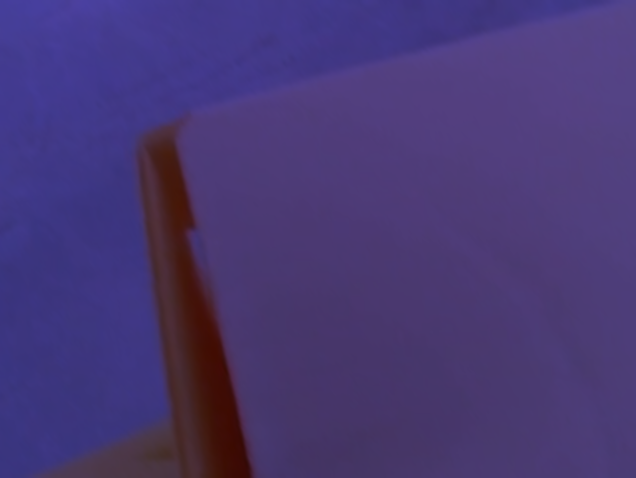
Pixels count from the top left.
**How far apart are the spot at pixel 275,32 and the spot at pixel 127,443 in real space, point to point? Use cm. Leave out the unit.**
10.4

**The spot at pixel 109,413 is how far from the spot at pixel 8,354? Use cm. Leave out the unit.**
2.2

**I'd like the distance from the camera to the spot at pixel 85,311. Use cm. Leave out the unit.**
14.6

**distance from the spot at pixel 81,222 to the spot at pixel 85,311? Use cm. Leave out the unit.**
1.7

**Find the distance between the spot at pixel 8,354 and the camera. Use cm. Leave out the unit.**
14.3

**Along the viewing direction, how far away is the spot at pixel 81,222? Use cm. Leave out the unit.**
15.0

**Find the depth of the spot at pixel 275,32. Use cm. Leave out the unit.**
16.2

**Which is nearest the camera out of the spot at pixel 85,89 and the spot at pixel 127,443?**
spot at pixel 127,443

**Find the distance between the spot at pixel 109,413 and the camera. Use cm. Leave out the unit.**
14.1

